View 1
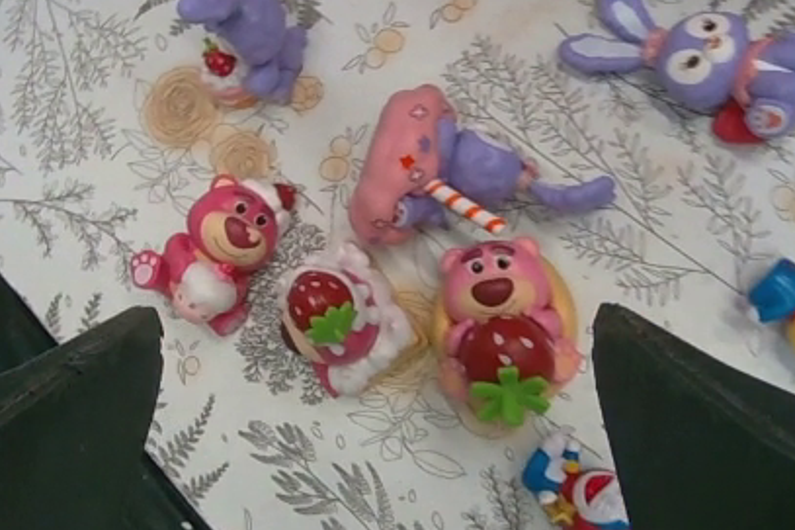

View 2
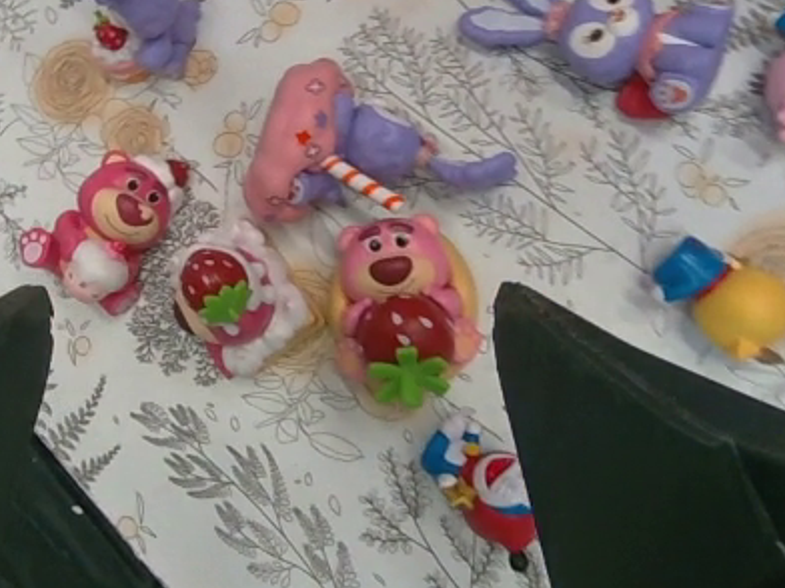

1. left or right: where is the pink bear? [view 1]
Left.
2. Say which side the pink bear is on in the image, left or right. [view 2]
Left.
